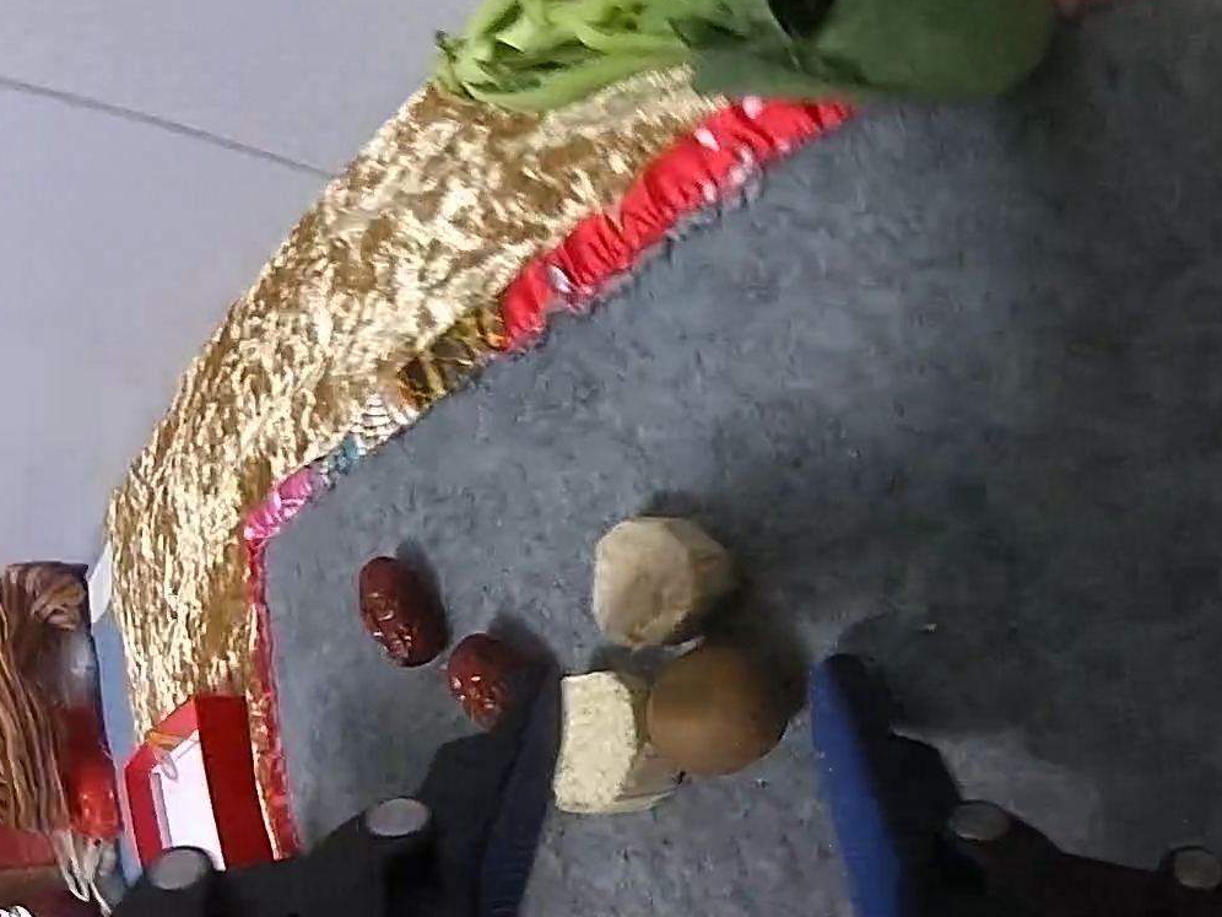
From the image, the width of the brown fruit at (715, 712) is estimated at 2.3 cm.
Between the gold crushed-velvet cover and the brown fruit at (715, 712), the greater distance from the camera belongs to the gold crushed-velvet cover.
